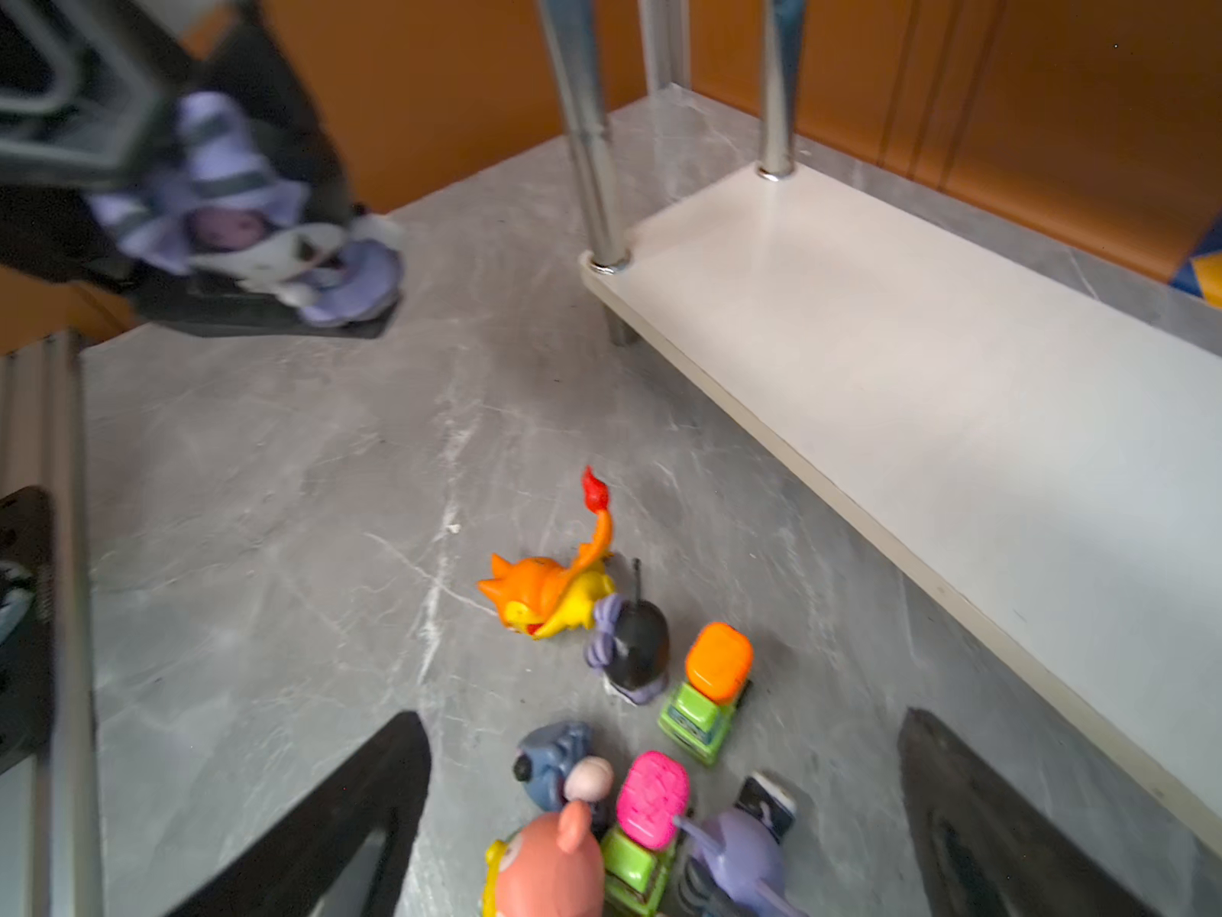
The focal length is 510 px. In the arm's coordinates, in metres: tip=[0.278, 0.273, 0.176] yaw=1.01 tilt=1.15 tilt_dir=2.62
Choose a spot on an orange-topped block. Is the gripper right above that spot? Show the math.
Orange-topped block: at (706, 690)
Spot straight below the gripper: (687, 815)
Error right in the picture: about 0.010 m
Error up in the picture: about 0.042 m
Picture right, in the arm's axes = (cos(yaw), sin(yaw)) = (cos(1.01), sin(1.01)) = (0.532, 0.847)
Picture up, in the arm's axes = (-sin(yaw), cos(yaw)) = (-0.847, 0.532)
Move = error right * picture right + error up * picture up = 0.010 * (0.532, 0.847) + 0.042 * (-0.847, 0.532) = (-0.030, 0.031) m
New position = tip + move = (0.278, 0.273) + (-0.030, 0.031) = (0.248, 0.304) m
Length of the move = sqrt((-0.030)^2 + 0.031^2) = 0.043 m
Lined up (within 0.02 m)? 0.043 >= 0.02, so no
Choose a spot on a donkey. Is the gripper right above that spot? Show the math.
Donkey: at (557, 766)
Spot straight below the gripper: (687, 815)
Error right in the picture: about -0.053 m
Error up in the picture: about 0.016 m
Picture right, in the arm's axes = (cos(yaw), sin(yaw)) = (cos(1.01), sin(1.01)) = (0.532, 0.847)
Picture up, in the arm's axes = (-sin(yaw), cos(yaw)) = (-0.847, 0.532)
Move = error right * picture right + error up * picture up = -0.053 * (0.532, 0.847) + 0.016 * (-0.847, 0.532) = (-0.042, -0.036) m
New position = tip + move = (0.278, 0.273) + (-0.042, -0.036) = (0.236, 0.237) m
Length of the move = sqrt((-0.042)^2 + (-0.036)^2) = 0.055 m
Lined up (within 0.02 m)? 0.055 >= 0.02, so no
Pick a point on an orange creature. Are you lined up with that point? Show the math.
Orange creature: at (547, 592)
Spot straight below the gripper: (687, 815)
Error right in the picture: about -0.063 m
Error up in the picture: about 0.084 m
Picture right, in the arm's axes = (cos(yaw), sin(yaw)) = (cos(1.01), sin(1.01)) = (0.532, 0.847)
Picture up, in the arm's axes = (-sin(yaw), cos(yaw)) = (-0.847, 0.532)
Move = error right * picture right + error up * picture up = -0.063 * (0.532, 0.847) + 0.084 * (-0.847, 0.532) = (-0.105, -0.009) m
New position = tip + move = (0.278, 0.273) + (-0.105, -0.009) = (0.173, 0.264) m
Length of the move = sqrt((-0.105)^2 + (-0.009)^2) = 0.105 m
Lined up (within 0.02 m)? 0.105 >= 0.02, so no
